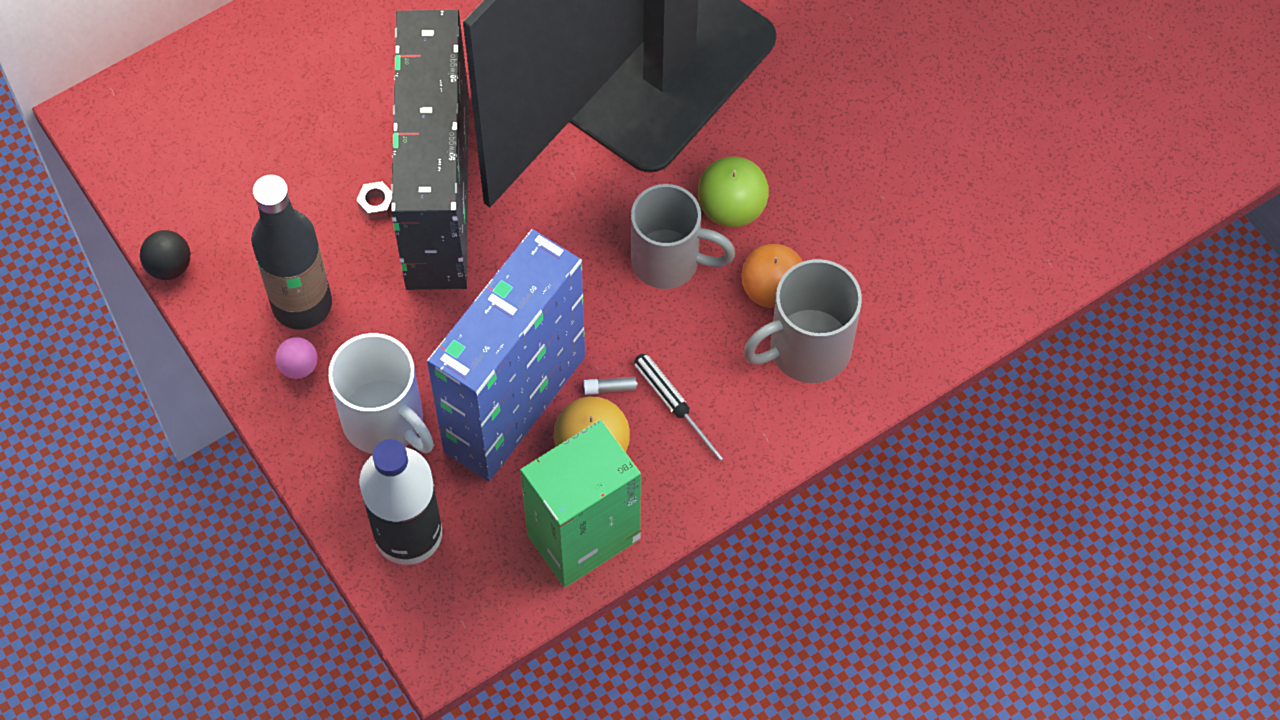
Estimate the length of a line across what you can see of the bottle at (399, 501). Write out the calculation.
Physical span ≈ 6.2 cm
Opposite edges: (366, 509), (434, 494)
Span in the image = √((434 - 366)² + (509 - 494)²) = 70 px
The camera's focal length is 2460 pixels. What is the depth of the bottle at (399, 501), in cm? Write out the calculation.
Depth = focal length · physical span / span in the image = 2460 · 6.2 / 70 = 217.9 cm
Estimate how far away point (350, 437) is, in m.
2.328
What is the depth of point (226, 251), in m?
2.427
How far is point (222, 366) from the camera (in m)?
2.375
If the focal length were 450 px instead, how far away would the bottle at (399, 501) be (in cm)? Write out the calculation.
Depth = focal length · physical span / span in the image = 450 · 6.2 / 70 = 39.9 cm
